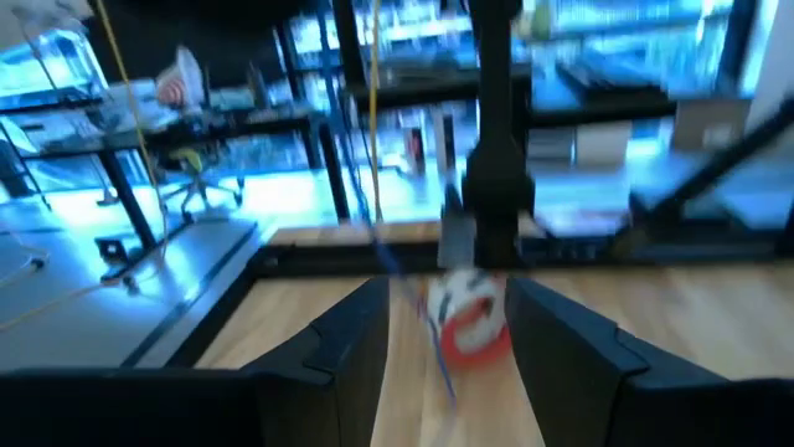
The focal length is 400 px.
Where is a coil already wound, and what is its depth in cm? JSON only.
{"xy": [467, 293], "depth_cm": 38.1}
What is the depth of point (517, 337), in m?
0.091
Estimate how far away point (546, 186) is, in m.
2.573
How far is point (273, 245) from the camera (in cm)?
66.5
